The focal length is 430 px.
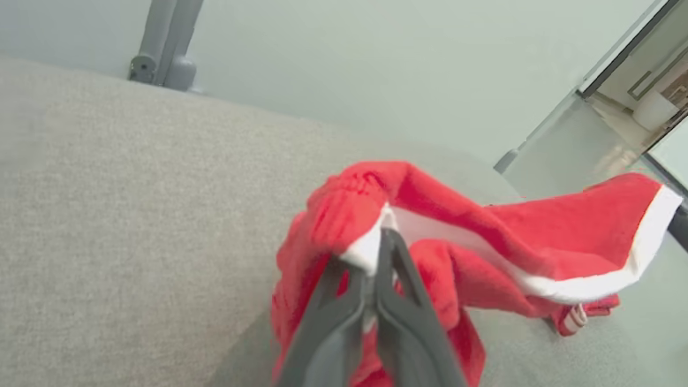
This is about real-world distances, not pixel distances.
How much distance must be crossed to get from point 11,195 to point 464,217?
0.858ft

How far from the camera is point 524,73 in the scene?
1.018 m

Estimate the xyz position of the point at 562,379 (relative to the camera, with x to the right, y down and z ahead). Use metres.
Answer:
(0.211, 0.179, 0.395)

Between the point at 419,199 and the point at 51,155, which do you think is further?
the point at 51,155

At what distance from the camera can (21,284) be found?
0.723 ft

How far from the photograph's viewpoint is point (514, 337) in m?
0.397

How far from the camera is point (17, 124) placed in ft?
0.969

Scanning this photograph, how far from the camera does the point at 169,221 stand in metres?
0.293

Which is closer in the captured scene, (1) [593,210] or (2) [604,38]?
(1) [593,210]

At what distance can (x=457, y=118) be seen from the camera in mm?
1059

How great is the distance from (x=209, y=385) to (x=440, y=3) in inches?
30.37

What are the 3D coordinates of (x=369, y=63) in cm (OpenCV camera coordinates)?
(5.1, -25.3, 84.5)

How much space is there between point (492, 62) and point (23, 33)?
85.2 cm

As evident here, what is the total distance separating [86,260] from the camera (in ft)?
0.807

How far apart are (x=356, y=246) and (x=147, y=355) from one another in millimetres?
189

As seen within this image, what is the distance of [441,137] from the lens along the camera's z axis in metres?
1.088

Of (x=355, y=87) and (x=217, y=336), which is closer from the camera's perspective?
(x=217, y=336)

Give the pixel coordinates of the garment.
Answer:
(427, 269)
